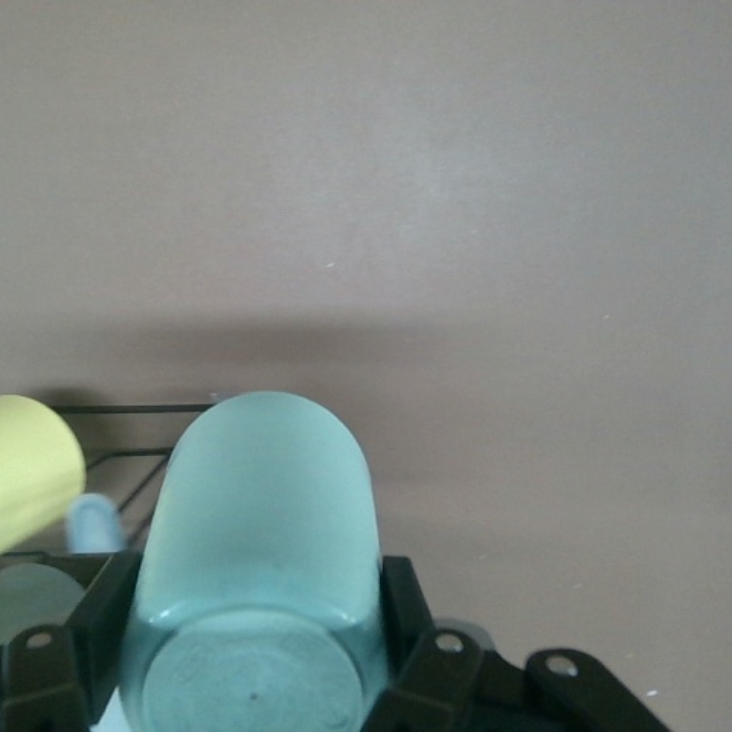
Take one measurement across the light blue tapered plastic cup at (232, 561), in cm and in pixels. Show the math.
True span ≈ 5.8 cm
Edge pixels: (144, 561), (378, 561)
Apparent span = 378 - 144 = 234 px
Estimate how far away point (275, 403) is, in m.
0.200
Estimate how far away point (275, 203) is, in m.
0.358
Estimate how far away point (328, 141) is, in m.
0.350
